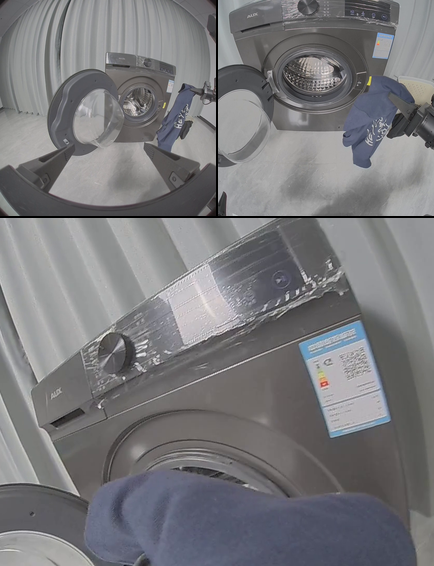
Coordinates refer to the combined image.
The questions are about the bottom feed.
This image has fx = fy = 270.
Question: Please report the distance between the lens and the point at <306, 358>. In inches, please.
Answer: 11.3 inches

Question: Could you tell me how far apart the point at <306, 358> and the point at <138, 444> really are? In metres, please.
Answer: 0.288 metres

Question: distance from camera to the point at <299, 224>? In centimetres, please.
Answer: 25.3 centimetres

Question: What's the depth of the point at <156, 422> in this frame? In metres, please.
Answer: 0.393 metres

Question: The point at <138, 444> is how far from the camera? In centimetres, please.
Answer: 42.3 centimetres

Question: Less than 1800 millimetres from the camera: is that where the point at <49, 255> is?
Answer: yes

